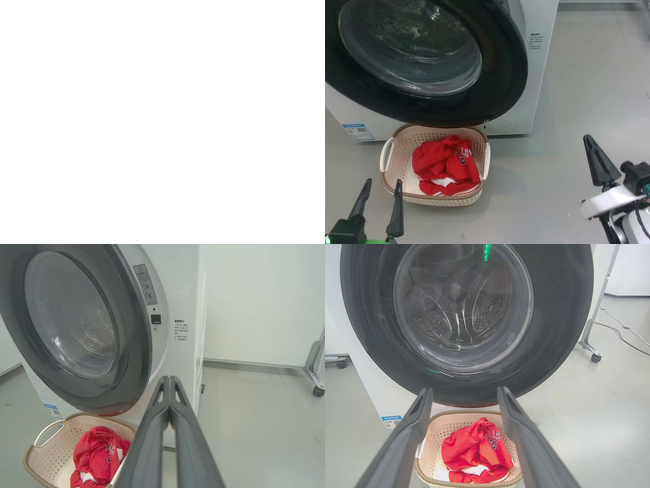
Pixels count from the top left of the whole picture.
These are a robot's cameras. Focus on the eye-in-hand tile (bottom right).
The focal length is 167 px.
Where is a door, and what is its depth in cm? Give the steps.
Position in the image: (364, 329)
Opposite edges: (351, 325), (584, 325)
Size in pixels = 584 - 351 = 233 px
Physical size ~ 45.4 cm
Distance = focal length * physical size / size in pixels = 167 * 45.4 / 233 = 32.5 cm
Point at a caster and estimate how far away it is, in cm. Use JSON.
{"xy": [341, 364], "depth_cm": 102.0}
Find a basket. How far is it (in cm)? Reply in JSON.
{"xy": [448, 417], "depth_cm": 52.3}
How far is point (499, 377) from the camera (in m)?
0.422
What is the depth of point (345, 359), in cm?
101.9
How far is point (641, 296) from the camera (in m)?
2.424
